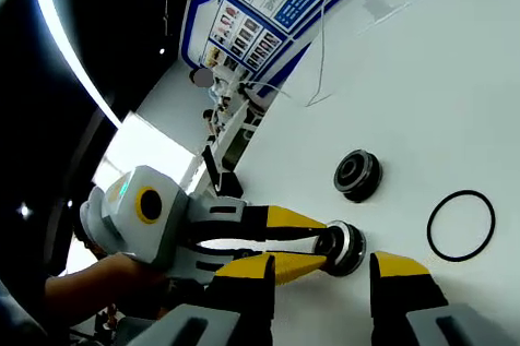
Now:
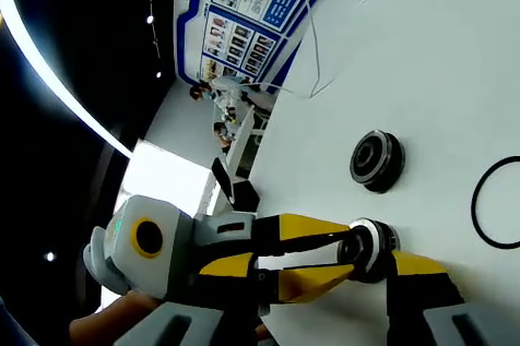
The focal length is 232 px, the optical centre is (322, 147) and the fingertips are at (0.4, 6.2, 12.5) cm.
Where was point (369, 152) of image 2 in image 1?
[352, 167]
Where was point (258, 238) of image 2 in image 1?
[246, 222]
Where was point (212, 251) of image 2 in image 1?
[203, 228]
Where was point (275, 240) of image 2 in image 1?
[262, 226]
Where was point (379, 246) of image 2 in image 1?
[349, 246]
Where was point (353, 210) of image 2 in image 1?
[331, 212]
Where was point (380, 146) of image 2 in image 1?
[362, 164]
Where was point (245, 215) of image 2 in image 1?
[237, 201]
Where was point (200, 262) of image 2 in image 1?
[192, 238]
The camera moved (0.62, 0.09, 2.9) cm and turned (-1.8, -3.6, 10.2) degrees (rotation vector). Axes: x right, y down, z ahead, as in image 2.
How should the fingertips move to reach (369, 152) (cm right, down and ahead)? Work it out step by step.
In image 1: (352, 167)
Lens distortion: small
Without the rotation = (352, 167) rotated by (1.8, 3.6, -10.2) degrees = (369, 153)
Shift in y = 153 - 152 = 1 px, too small to triangulate
Estimated depth: about 16.9 cm
Right of the camera = (x - centre x) * depth / focal length = (369 - 322) * 16.9 / 232 = 3.4 cm
Down from the camera = (y - centre y) * depth / focal length = (152 - 147) * 16.9 / 232 = 0.4 cm
Offset = (right, down, depth) - fingertips = (3.4, 0.4, 16.9) - (0.4, 6.2, 12.5) = (3.0, -5.8, 4.4) cm
Would closing now pinch that exact spot? no
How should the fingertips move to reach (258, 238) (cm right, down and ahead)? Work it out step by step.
In image 1: (246, 222)
Lens distortion: small
Without the rotation = (246, 222) rotated by (1.8, 3.6, -10.2) degrees = (276, 224)
Shift in x = 276 - 258 = 18 px
Pixels from centre = 276 - 322 = -46 px
Depth = (focal length * move right - pixels from centre * move ahead) / shift = (232 * 0.62 - (-46) * 2.9) / 18 = (143.84 - (-133.4)) / 18 = 277.24 / 18 = 15.4 cm
Right of the camera: about -4.6 cm
Down from the camera: about 6.6 cm
Offset = (right, down, depth) - fingertips = (-4.6, 6.6, 15.4) - (0.4, 6.2, 12.5) = (-5.0, 0.4, 2.9) cm
Would closing now pinch that exact spot? no
